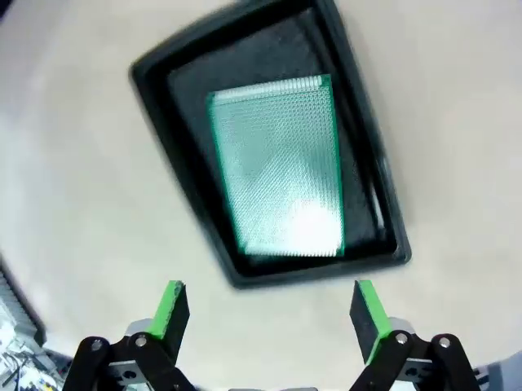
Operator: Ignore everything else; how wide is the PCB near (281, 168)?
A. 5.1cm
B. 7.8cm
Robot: B. 7.8cm
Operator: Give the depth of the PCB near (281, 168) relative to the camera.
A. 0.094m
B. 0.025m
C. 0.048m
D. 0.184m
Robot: D. 0.184m
